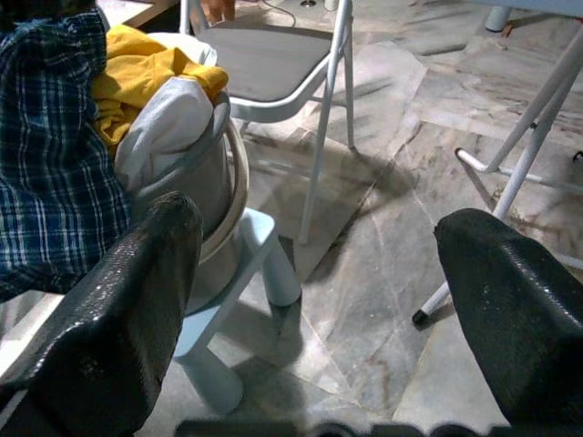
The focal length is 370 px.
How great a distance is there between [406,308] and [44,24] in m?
0.823

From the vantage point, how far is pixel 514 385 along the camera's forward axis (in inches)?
2.74

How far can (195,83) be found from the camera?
37.7cm

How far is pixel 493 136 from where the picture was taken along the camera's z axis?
1160 mm

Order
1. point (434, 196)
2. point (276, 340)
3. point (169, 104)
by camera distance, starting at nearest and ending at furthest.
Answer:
point (169, 104) < point (276, 340) < point (434, 196)

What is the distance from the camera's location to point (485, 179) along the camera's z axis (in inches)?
41.66

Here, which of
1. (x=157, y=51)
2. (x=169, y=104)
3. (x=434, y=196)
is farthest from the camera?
(x=434, y=196)

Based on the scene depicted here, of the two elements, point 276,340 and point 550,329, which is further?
point 276,340

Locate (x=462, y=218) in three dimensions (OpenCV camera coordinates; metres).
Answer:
(0.044, 0.001, 0.094)

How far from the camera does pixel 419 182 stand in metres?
1.079

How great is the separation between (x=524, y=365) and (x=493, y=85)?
150.7 centimetres

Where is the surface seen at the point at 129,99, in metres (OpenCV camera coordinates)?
(-0.164, -0.117, 0.366)

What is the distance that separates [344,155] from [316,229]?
0.302 m

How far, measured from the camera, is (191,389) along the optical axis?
0.805 meters

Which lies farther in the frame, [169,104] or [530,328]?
[169,104]

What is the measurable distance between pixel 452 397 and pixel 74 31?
0.855 m

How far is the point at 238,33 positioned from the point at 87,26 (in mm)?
662

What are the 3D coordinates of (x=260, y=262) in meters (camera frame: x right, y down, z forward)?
(-0.062, 0.089, 0.698)

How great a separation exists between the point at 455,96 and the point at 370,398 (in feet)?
3.468

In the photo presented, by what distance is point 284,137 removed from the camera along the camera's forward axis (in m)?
1.260

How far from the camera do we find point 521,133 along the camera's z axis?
721 millimetres

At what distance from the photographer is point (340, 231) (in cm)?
100.2

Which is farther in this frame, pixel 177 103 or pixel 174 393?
pixel 174 393
